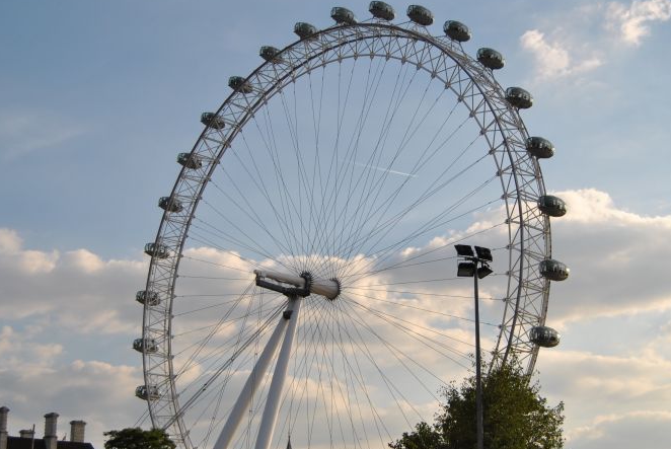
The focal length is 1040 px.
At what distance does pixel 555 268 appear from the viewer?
51960 mm

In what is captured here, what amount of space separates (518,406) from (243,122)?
3142cm

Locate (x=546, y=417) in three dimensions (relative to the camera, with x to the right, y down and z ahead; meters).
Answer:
(9.04, 8.24, 44.52)

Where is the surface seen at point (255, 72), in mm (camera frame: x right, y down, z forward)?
(-5062, -9687, 66585)

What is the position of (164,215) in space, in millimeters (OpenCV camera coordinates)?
(-11377, -615, 70010)

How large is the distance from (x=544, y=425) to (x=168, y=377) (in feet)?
103

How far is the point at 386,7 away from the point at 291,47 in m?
7.70

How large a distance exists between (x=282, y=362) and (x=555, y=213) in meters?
17.0

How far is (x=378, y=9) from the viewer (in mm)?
60035

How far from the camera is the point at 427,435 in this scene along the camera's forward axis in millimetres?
46316

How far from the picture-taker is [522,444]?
41.7m

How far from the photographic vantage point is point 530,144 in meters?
54.9

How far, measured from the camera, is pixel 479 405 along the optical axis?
37276 mm

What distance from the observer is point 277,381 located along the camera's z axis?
188ft

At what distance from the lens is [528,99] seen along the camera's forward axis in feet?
183

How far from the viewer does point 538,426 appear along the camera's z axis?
144 feet
